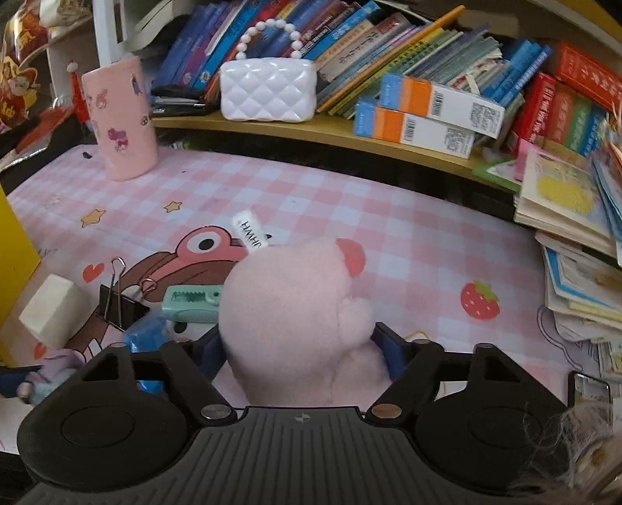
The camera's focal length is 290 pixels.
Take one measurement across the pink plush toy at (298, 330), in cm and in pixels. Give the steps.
True span: about 5.9 cm
Opposite edges: (224, 345), (373, 316)
Span in the image = sqrt((373 - 224)^2 + (345 - 316)^2) = 152 px
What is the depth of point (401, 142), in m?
0.307
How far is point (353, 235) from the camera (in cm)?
25.0
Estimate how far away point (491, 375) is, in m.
0.070
